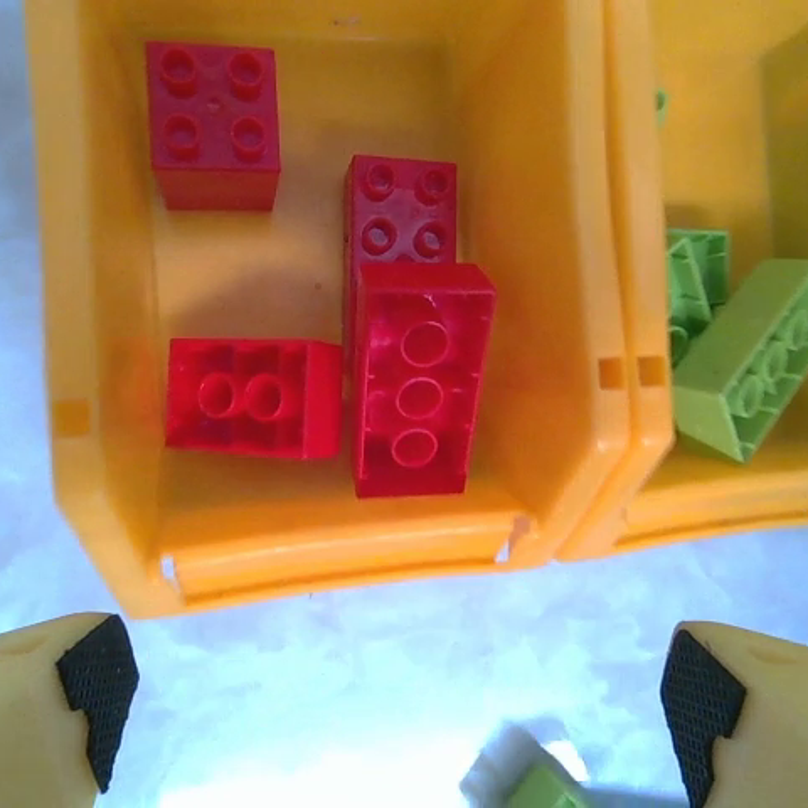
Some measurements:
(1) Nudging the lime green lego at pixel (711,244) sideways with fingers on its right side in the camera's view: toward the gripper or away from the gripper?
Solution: toward the gripper
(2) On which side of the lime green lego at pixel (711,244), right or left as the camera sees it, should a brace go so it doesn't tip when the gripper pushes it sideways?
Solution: right
